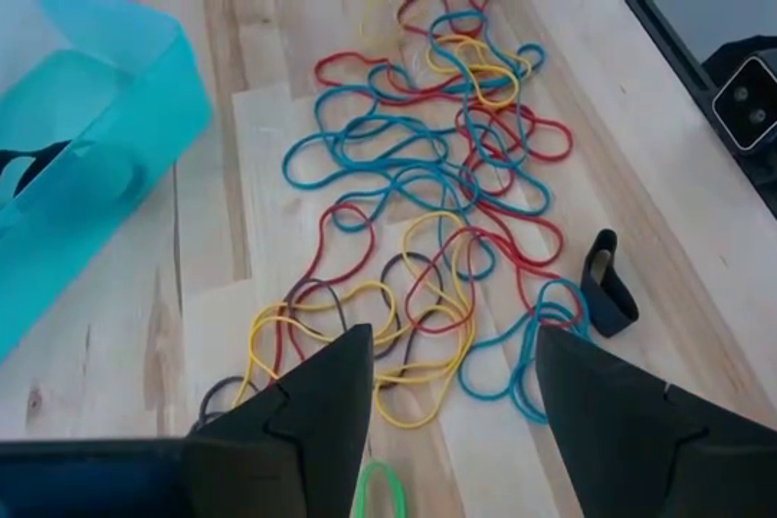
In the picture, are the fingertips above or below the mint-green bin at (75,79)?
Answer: below
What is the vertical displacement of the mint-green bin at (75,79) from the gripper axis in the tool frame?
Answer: 6.7 cm up
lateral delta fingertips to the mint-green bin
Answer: 27.4 cm left
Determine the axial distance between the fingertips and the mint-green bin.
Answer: 28.7 cm
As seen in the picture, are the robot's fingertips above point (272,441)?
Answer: yes
